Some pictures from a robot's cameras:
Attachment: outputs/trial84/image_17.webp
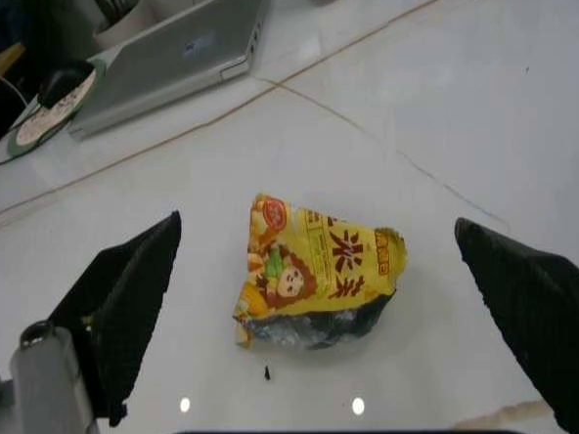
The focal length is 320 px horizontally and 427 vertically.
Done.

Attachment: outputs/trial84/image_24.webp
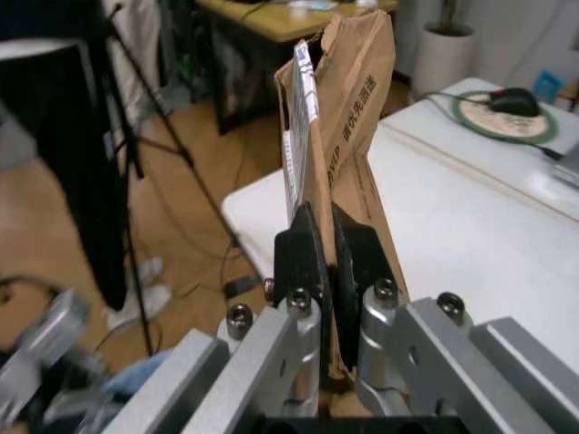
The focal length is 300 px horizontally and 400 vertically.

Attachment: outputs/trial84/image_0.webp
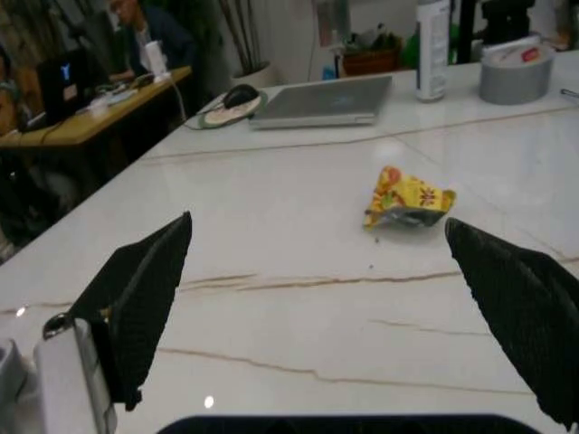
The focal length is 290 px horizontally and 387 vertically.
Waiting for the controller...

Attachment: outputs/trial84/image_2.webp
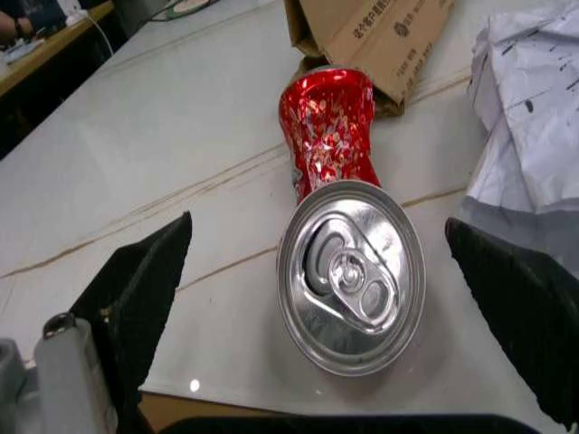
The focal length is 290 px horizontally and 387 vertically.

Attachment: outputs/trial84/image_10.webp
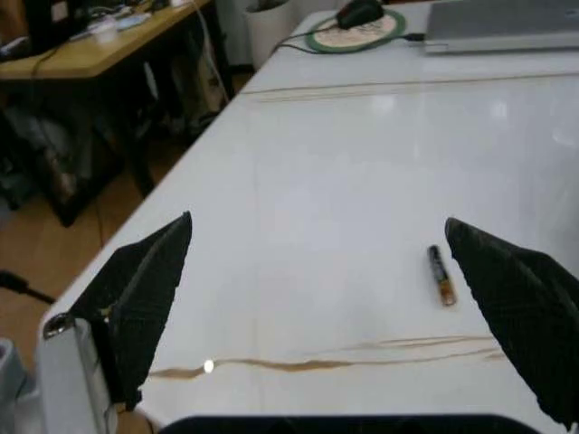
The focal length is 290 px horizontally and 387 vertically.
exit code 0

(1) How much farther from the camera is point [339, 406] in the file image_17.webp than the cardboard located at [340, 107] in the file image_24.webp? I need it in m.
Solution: 0.023 meters
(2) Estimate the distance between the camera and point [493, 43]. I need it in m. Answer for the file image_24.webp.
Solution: 2.168 meters
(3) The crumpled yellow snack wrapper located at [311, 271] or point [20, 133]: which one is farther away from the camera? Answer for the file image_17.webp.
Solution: point [20, 133]
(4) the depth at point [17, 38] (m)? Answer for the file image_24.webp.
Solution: 0.704 meters
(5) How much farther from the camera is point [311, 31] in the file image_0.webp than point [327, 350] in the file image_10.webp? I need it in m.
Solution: 2.223 meters
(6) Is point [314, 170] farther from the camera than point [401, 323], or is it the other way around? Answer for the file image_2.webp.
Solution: point [314, 170]
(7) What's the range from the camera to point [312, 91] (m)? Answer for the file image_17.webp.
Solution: 0.315 meters
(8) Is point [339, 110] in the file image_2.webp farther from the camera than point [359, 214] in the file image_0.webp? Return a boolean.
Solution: false
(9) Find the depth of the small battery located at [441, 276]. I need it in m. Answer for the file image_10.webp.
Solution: 0.237 meters
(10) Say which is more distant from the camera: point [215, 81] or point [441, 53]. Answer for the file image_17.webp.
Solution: point [215, 81]
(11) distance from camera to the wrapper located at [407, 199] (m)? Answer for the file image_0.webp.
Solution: 0.364 meters
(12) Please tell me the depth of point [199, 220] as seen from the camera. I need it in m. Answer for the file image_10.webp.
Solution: 0.342 meters
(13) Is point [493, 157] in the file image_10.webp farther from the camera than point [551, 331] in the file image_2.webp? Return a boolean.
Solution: true
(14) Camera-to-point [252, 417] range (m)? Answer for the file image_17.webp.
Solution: 0.178 meters
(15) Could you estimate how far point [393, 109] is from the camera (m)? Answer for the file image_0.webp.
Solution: 0.612 meters
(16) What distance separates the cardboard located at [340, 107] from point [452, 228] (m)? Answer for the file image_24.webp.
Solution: 0.402 meters
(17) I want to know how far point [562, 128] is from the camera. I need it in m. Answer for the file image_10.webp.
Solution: 0.324 meters
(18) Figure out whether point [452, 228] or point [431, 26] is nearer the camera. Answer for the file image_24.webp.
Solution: point [452, 228]
